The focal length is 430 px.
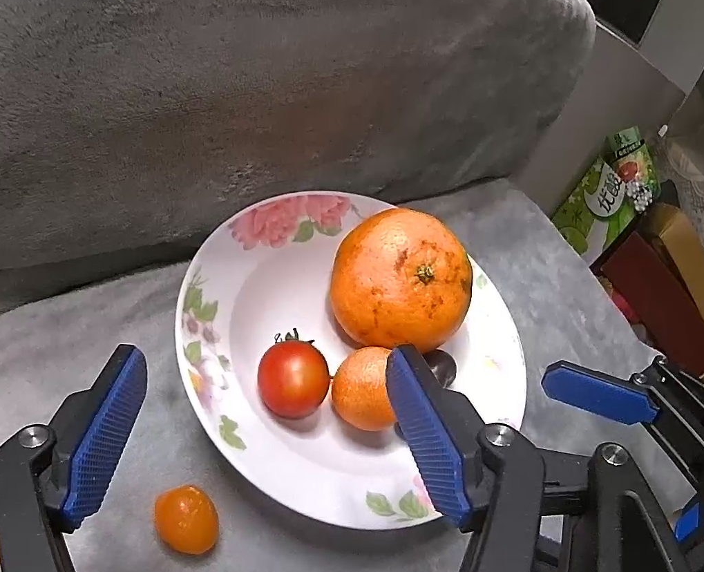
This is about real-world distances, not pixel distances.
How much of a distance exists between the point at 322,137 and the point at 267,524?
7.29 inches

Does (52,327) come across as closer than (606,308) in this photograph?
Yes

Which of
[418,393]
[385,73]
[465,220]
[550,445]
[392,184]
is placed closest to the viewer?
[418,393]

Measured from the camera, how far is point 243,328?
0.631ft

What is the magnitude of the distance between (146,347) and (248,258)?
2.64 inches

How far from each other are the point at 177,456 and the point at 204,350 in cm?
4.9

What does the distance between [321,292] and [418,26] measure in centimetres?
14.8

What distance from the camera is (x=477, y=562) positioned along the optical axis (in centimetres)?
5.4

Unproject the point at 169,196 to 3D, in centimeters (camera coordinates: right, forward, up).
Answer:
(-7.8, 16.8, 3.8)

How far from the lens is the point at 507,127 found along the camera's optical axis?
31.3 centimetres

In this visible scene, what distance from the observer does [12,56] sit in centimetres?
7.8

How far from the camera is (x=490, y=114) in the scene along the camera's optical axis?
28.6 centimetres

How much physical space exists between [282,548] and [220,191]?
165 millimetres

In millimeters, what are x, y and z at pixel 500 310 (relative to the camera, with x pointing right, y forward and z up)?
(87, 238, -16)

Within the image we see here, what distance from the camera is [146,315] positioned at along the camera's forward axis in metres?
0.188

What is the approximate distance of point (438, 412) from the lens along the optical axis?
0.094 m

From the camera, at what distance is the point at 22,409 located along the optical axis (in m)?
0.138

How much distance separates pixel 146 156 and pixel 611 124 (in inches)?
26.46

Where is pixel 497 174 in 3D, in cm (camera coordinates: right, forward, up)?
(13.7, 36.7, 9.8)

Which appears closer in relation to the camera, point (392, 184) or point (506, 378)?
point (506, 378)

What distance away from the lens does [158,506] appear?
13.4cm

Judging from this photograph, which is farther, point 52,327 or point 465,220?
point 465,220

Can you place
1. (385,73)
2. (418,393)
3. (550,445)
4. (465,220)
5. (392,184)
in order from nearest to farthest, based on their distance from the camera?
(418,393), (385,73), (550,445), (392,184), (465,220)
